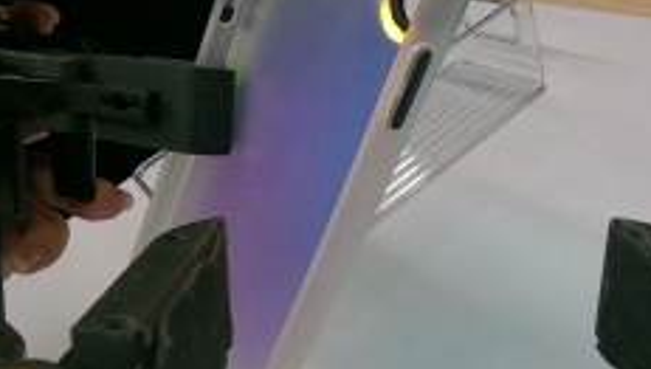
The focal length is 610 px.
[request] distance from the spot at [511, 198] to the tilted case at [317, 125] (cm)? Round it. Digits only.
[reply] 23
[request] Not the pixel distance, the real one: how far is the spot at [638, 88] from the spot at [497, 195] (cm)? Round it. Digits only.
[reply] 12
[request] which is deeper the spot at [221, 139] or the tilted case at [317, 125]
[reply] spot at [221, 139]
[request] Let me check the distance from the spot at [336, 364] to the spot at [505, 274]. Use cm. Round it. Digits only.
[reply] 10
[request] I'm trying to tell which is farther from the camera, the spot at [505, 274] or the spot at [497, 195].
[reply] spot at [497, 195]
